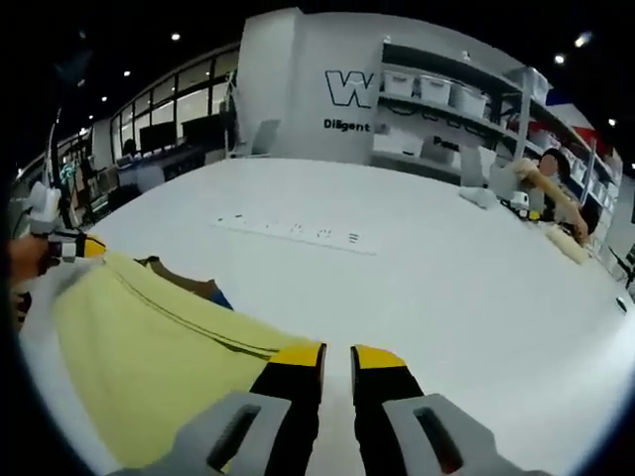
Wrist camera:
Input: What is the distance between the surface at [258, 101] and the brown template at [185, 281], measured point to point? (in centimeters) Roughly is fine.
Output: As the crow flies, the surface at [258, 101] to the brown template at [185, 281] is 241 cm.
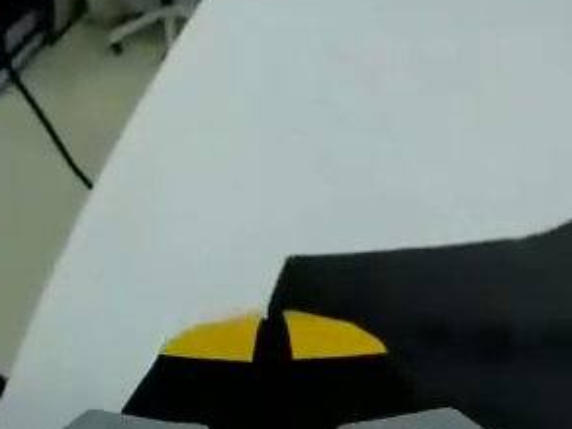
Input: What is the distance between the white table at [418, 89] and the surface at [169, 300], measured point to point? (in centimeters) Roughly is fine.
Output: As the crow flies, the white table at [418, 89] to the surface at [169, 300] is 22 cm.
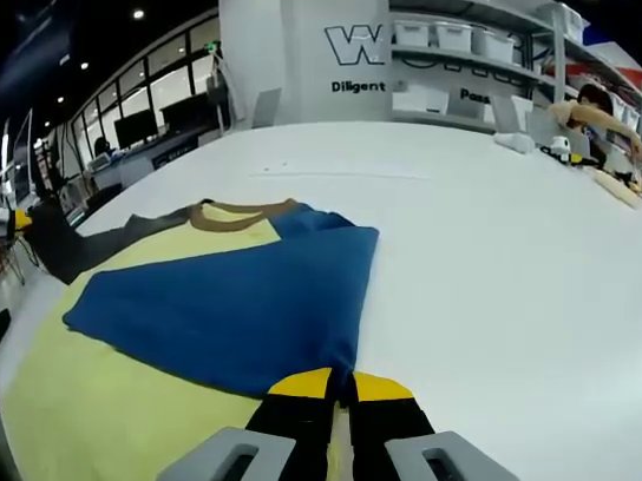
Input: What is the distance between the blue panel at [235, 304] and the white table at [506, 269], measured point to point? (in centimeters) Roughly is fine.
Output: As the crow flies, the blue panel at [235, 304] to the white table at [506, 269] is 21 cm.
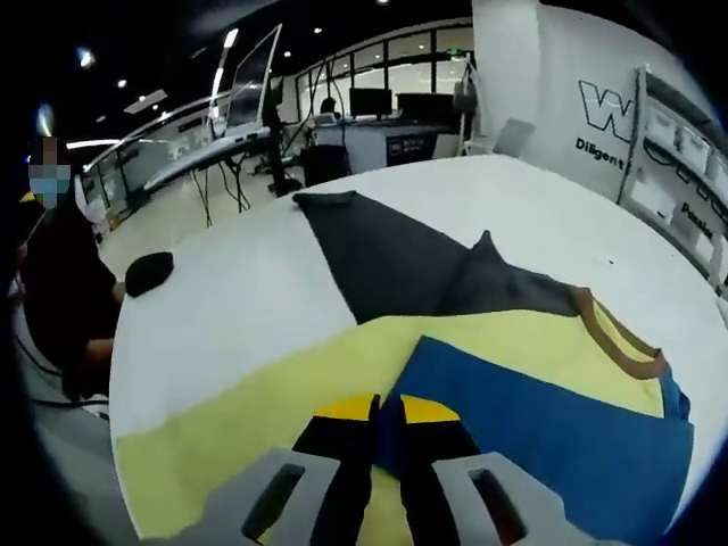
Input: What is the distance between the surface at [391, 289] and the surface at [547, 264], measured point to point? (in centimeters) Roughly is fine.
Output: As the crow flies, the surface at [391, 289] to the surface at [547, 264] is 18 cm.
